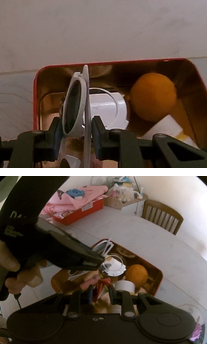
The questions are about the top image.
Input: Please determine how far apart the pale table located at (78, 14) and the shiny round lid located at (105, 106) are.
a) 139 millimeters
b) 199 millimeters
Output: b)
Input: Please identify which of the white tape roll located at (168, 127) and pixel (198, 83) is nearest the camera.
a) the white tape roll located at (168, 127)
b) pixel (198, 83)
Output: a)
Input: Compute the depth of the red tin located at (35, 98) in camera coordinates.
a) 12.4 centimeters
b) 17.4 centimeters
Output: b)
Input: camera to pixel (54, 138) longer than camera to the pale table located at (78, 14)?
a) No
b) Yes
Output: a)
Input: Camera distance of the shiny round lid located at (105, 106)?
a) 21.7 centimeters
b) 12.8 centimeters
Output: a)
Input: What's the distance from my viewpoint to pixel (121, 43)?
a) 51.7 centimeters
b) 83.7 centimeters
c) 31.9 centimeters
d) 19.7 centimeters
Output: c)
